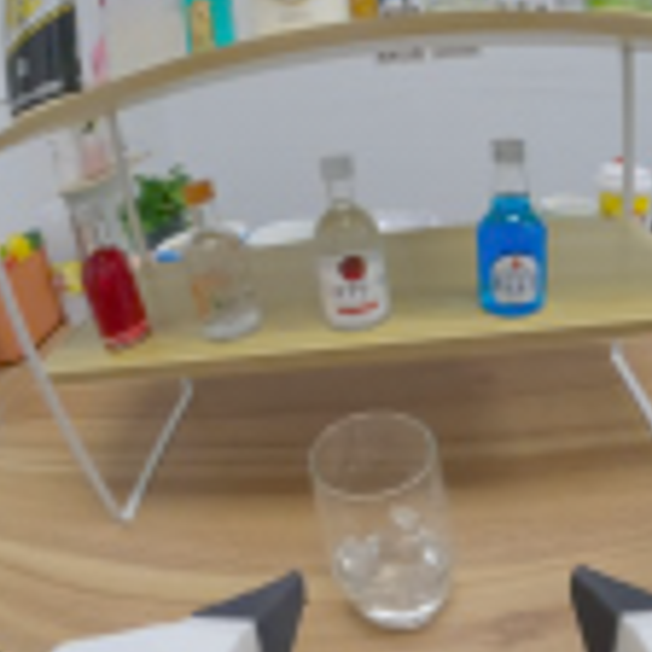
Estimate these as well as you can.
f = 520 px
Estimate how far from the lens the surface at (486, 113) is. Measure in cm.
183.9cm.
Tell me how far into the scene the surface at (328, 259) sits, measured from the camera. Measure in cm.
27.7cm.
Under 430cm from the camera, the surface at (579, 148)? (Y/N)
Y.
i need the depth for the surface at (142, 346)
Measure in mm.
335mm.
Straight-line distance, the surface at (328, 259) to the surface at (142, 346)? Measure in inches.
5.9in.
